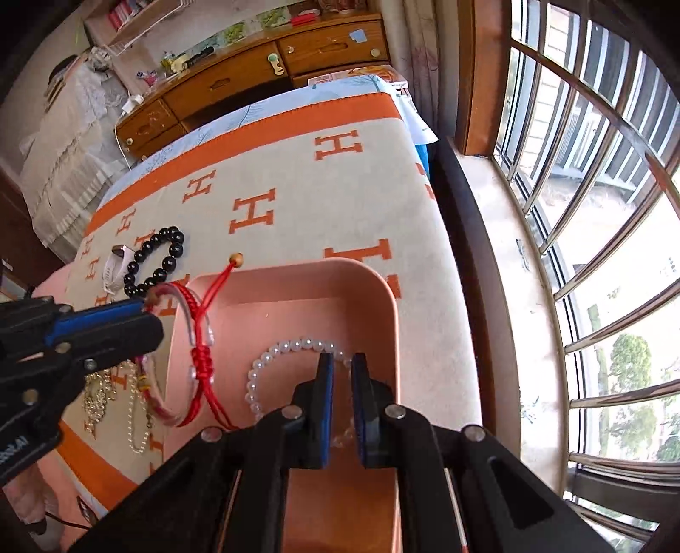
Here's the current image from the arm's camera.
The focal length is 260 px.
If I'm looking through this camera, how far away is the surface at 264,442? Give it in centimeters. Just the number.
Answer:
6.4
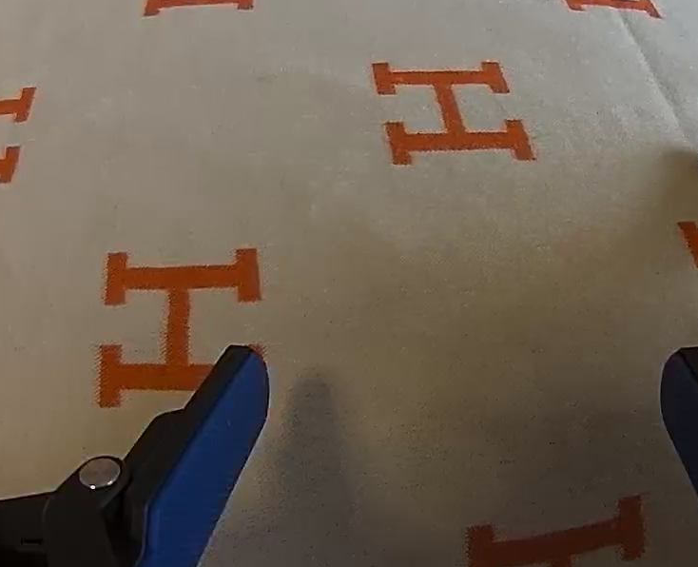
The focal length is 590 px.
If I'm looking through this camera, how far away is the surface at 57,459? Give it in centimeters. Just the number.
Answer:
13.5
